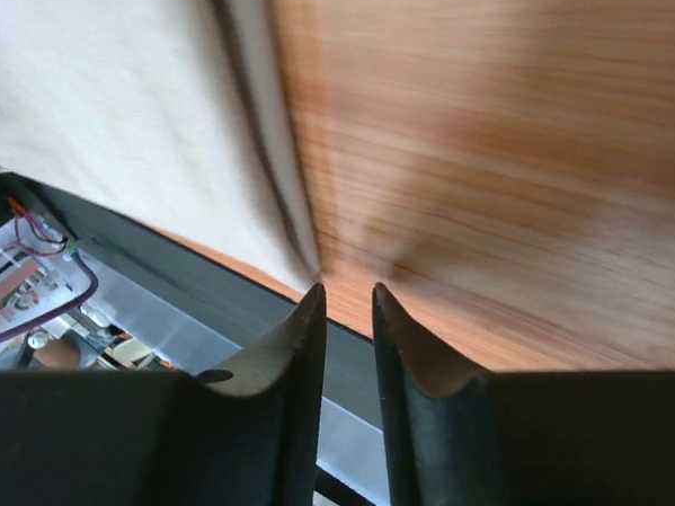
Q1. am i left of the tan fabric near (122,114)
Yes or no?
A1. no

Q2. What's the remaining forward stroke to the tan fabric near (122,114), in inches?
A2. 1.7

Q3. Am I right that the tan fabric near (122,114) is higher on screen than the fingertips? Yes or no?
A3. yes

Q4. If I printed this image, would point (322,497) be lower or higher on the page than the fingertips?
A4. lower

